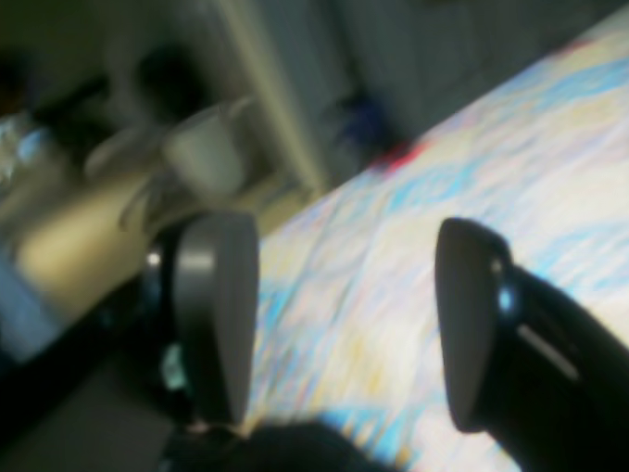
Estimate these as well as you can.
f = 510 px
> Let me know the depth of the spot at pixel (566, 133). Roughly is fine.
Somewhere near 0.61 meters.
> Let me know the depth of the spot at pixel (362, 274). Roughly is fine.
Somewhere near 0.56 meters.
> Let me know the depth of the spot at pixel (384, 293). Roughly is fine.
Somewhere near 0.51 meters.
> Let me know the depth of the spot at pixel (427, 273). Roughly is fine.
Somewhere near 0.51 meters.
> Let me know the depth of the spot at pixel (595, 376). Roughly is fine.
Somewhere near 0.06 meters.
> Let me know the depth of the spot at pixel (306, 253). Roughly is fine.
Somewhere near 0.65 meters.
